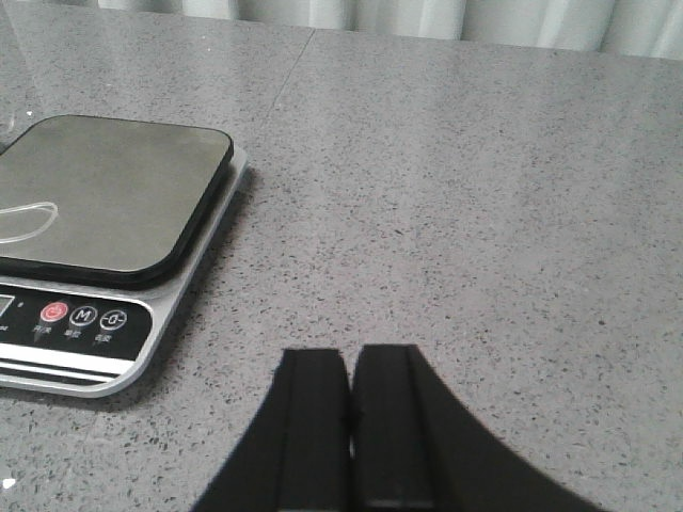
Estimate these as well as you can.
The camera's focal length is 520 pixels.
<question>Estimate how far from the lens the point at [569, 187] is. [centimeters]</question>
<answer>Maybe 39.1 cm.</answer>
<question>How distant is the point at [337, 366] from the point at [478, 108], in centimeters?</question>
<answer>Roughly 43.1 cm in a straight line.</answer>
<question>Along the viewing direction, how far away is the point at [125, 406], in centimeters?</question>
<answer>Looks like 24.2 cm.</answer>
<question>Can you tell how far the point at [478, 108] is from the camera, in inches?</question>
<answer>19.1 in.</answer>
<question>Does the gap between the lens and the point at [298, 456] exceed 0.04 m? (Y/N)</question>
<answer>Y</answer>
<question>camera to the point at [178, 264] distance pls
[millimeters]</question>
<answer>281 mm.</answer>
